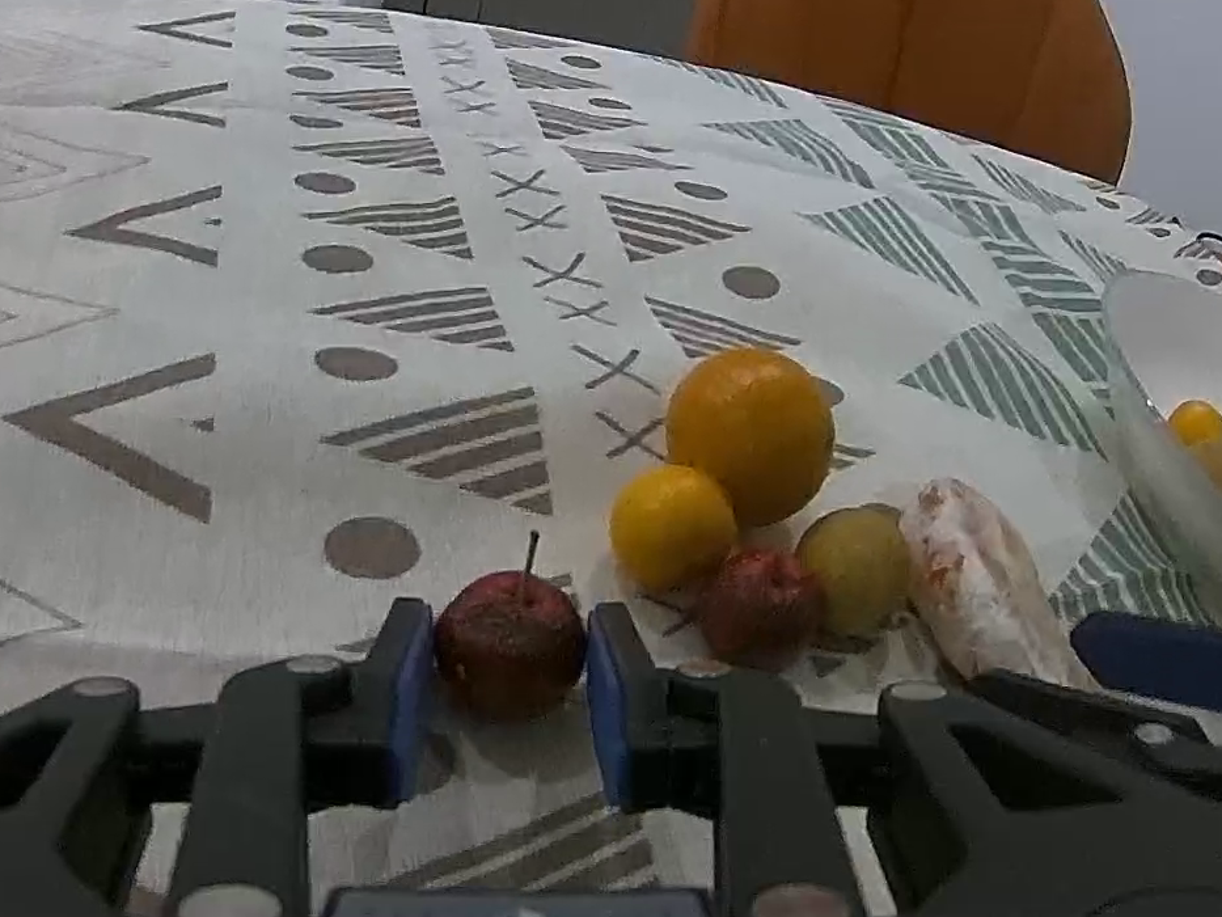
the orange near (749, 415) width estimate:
3.8 centimeters.
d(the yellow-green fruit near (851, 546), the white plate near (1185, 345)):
23.6 centimeters.
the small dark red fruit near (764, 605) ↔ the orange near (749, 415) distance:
4.1 centimeters.
